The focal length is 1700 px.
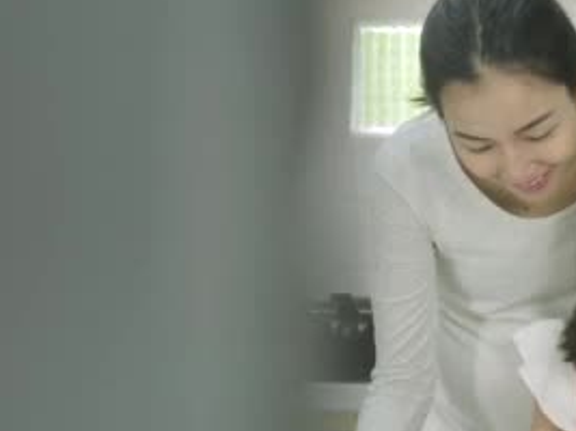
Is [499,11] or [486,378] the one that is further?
[486,378]

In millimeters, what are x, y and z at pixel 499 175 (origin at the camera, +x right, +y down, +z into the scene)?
(196, -37, 1565)

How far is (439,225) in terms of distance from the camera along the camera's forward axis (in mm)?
1742

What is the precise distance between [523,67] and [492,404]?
1.63 ft

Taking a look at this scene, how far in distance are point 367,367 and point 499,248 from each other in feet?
3.43

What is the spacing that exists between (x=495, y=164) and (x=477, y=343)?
1.11 feet

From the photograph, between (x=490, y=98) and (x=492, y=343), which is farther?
(x=492, y=343)

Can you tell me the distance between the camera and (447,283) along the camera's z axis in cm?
182

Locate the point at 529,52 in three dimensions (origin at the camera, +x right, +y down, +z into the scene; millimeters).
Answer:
(216, -146, 1512)

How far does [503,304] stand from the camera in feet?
5.94

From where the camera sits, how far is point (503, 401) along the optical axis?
6.13ft

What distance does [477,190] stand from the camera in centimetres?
175

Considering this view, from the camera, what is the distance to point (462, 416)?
189 centimetres

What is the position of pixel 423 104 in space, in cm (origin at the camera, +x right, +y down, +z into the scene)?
(14, -11, 175)

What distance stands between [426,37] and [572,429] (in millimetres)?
488

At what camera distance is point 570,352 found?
1792 mm

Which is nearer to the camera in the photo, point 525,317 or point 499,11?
point 499,11

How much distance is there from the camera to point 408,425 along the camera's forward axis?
5.67ft

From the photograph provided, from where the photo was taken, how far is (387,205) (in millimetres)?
1724

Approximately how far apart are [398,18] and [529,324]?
1.41 m

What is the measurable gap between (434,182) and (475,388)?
0.86 ft
